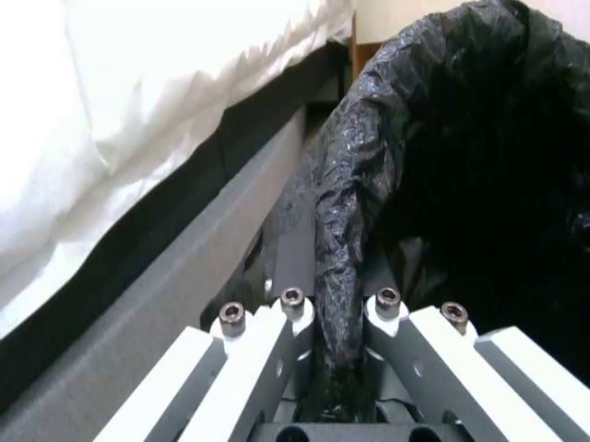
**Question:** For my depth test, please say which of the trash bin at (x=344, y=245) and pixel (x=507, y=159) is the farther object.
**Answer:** pixel (x=507, y=159)

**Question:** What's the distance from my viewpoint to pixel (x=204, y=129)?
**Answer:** approximately 0.450 metres

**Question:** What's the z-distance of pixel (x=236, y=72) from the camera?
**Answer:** approximately 0.463 metres

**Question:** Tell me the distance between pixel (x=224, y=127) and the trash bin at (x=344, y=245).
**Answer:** approximately 0.482 metres

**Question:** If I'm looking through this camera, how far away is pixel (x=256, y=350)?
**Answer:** approximately 0.078 metres

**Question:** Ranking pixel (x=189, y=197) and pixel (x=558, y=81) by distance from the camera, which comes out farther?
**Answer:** pixel (x=189, y=197)

